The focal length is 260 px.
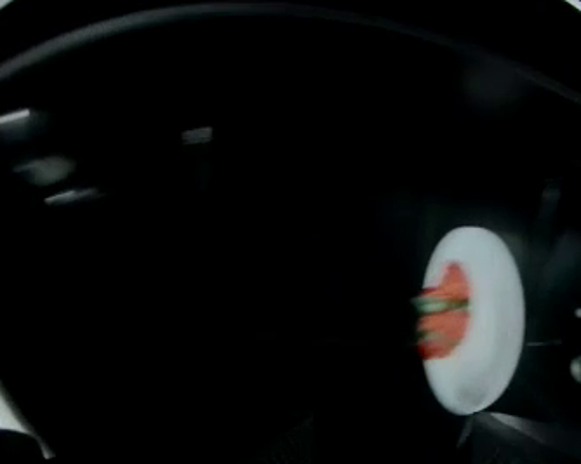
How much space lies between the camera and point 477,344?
0.147 meters

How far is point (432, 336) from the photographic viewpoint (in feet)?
0.592

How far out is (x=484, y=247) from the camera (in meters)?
0.147

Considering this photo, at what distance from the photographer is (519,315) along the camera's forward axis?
0.344ft

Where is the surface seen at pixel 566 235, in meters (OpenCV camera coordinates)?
(0.463, -0.021, 0.291)

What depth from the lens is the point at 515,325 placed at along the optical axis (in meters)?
0.104

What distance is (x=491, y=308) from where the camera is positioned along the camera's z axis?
13.6 cm

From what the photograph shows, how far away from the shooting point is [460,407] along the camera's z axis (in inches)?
5.43

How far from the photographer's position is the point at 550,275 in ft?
1.017

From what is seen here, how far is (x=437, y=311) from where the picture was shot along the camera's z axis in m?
0.176
